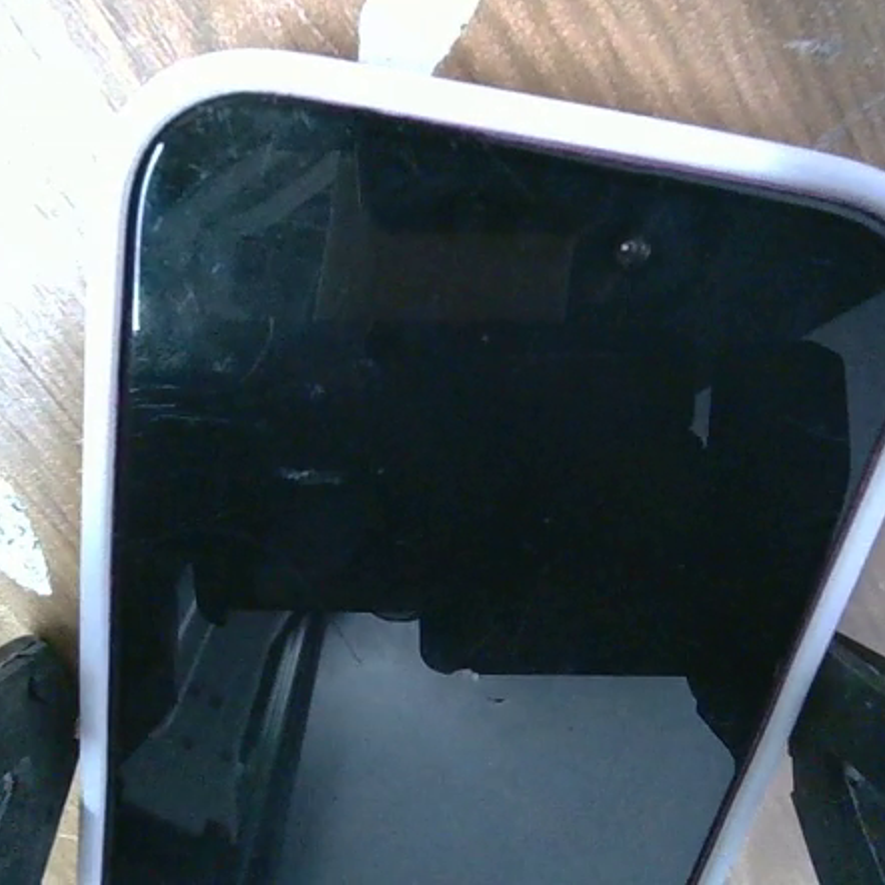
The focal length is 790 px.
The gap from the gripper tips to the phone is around four centimetres.
